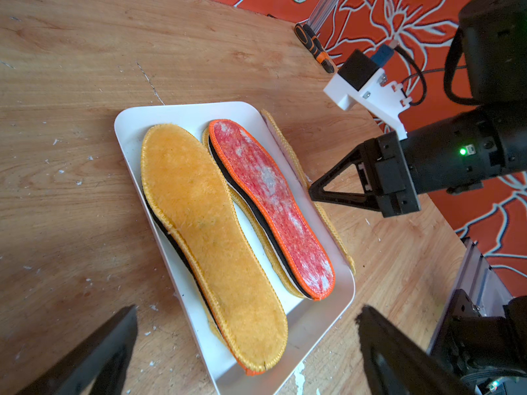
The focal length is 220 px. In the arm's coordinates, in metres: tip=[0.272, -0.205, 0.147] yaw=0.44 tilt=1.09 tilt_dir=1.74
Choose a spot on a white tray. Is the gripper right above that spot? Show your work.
White tray: pixel (312, 317)
Where the gripper would land: (177, 328)
Gap right in the image ≈ 0.141 m
Gap up in the image ≈ 0.010 m
Image right, in the arm's axes = (cos(yaw), sin(yaw)) = (cos(0.44), sin(0.44)) = (0.905, 0.426)
Image up, in the arm's axes = (-sin(yaw), cos(yaw)) = (-0.426, 0.905)
Move = gap right * image right + gap up * image up = 0.141 * (0.905, 0.426) + 0.010 * (-0.426, 0.905) = (0.123, 0.069) m
Goal = tip + move = (0.272, -0.205) + (0.123, 0.069) = (0.395, -0.136) m
Distance to move = sqrt(0.123^2 + 0.069^2) = 0.141 m
Lined up (within 0.02 m)? 0.141 >= 0.02, so no
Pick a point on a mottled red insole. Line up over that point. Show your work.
Mottled red insole: pixel (253, 169)
Where the gripper would land: (177, 328)
Gap right in the image ≈ 0.062 m
Gap up in the image ≈ 0.160 m
Image right, in the arm's axes = (cos(yaw), sin(yaw)) = (cos(0.44), sin(0.44)) = (0.905, 0.426)
Image up, in the arm's axes = (-sin(yaw), cos(yaw)) = (-0.426, 0.905)
Move = gap right * image right + gap up * image up = 0.062 * (0.905, 0.426) + 0.160 * (-0.426, 0.905) = (-0.012, 0.171) m
Goal = tip + move = (0.272, -0.205) + (-0.012, 0.171) = (0.260, -0.034) m
Distance to move = sqrt((-0.012)^2 + 0.171^2) = 0.171 m
Lined up before the move (within 0.02 m)? 0.171 >= 0.02, so no
